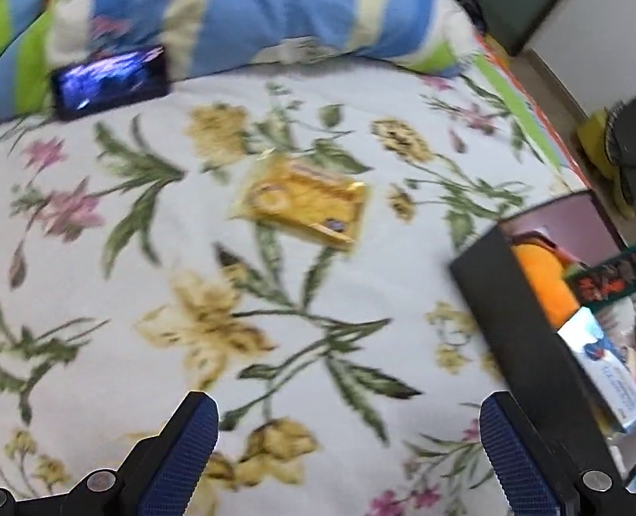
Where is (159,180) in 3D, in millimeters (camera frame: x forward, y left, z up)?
(442, 181, 90)

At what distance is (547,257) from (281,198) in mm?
307

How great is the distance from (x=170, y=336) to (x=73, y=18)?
0.40 m

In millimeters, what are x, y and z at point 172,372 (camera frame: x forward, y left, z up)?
(359, 138, -105)

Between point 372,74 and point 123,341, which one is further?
point 372,74

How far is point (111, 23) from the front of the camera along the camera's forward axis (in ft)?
1.31

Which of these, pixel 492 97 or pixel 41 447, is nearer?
pixel 41 447

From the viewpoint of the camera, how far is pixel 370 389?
0.40m

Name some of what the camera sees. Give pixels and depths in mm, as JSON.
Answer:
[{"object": "yellow snack packet", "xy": [302, 202], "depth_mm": 448}, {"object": "orange plush", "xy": [546, 276], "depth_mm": 396}, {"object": "lit phone", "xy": [111, 82], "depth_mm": 445}, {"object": "dark box", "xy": [529, 328], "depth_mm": 388}]

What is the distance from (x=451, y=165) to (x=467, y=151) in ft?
0.16

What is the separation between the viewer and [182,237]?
0.42 metres

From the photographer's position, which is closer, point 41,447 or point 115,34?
point 41,447

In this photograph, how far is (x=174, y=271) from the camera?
403 mm

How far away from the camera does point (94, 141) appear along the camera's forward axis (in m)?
0.45

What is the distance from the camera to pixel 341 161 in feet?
1.67

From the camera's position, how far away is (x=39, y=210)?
394mm

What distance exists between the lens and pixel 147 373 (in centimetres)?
35.4

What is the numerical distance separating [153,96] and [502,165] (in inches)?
20.22
